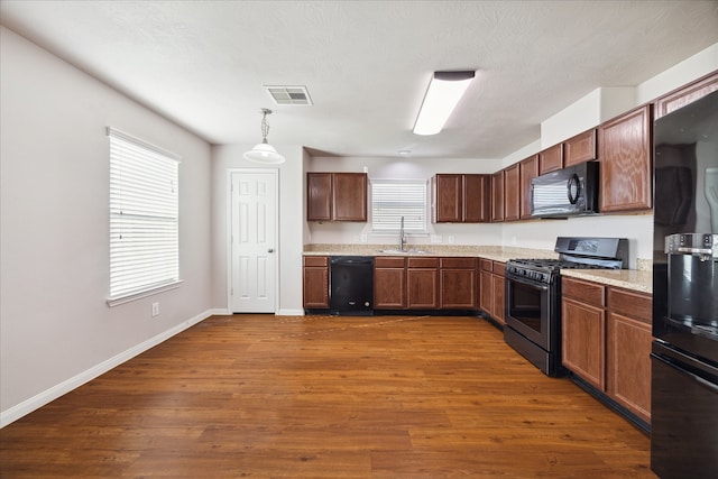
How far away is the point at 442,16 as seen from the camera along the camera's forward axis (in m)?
1.67

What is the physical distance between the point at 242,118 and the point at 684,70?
385 cm

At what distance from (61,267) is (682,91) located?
14.1ft

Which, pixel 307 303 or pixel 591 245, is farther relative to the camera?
pixel 307 303

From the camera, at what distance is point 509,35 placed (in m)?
1.83

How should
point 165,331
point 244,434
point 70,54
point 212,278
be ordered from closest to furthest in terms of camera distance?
point 244,434, point 70,54, point 165,331, point 212,278

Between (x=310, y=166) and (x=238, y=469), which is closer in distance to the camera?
(x=238, y=469)

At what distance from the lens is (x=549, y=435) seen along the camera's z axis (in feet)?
5.71

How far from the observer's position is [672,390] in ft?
4.28

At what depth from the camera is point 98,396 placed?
6.97ft

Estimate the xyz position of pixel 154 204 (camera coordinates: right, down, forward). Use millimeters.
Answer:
(-2208, -375, 3090)

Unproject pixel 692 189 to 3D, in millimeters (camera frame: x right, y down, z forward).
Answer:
(1408, -213, 1209)

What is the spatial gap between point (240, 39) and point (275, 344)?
276 cm

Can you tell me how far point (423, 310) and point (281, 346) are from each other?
2.14 m

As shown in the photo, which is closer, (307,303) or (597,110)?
(597,110)

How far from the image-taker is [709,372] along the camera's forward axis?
3.79ft

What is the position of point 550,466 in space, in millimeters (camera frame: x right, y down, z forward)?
(1013, 1200, 1518)

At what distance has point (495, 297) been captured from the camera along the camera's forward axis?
364cm

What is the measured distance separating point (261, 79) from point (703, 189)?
2754 millimetres

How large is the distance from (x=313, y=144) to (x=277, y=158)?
124 centimetres

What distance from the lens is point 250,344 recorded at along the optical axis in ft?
10.2

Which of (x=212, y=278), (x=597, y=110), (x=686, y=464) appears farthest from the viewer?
(x=212, y=278)

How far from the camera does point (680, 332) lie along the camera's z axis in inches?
50.2
